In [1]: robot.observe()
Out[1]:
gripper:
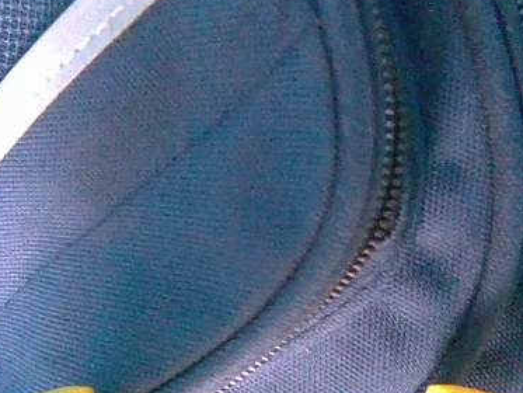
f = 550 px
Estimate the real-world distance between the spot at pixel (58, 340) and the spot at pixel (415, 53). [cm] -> roughly 7.8 centimeters
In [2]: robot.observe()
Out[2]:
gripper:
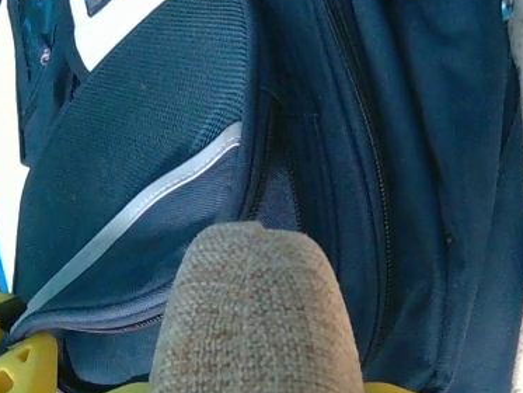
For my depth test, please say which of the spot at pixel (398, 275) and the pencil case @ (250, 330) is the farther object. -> The spot at pixel (398, 275) is the farther one.
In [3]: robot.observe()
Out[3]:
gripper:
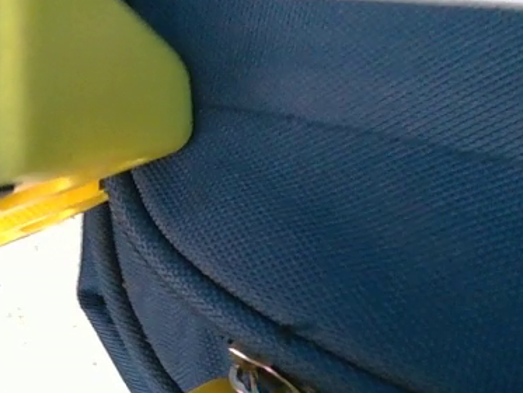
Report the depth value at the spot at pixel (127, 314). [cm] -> Estimated at 10.9 centimeters.
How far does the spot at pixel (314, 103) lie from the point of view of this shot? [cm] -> It's about 8.3 centimeters away.
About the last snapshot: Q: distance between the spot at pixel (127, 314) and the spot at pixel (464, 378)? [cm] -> Approximately 6.8 centimeters.
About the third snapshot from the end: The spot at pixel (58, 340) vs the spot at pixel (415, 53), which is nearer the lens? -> The closer one is the spot at pixel (415, 53).
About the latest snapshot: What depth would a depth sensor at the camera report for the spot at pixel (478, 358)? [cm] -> Its depth is about 6.5 centimeters.
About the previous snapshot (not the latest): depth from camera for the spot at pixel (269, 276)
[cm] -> It's about 7.5 centimeters away.
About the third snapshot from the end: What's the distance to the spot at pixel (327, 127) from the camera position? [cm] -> That's 7.7 centimeters.
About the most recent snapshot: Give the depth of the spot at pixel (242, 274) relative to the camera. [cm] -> Its depth is about 7.5 centimeters.
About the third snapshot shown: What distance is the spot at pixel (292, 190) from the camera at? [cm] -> Somewhere near 8.1 centimeters.
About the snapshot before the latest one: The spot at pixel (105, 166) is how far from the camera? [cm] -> I'd estimate 26.2 centimeters.
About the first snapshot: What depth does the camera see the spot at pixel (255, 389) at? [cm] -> About 9.5 centimeters from the camera.
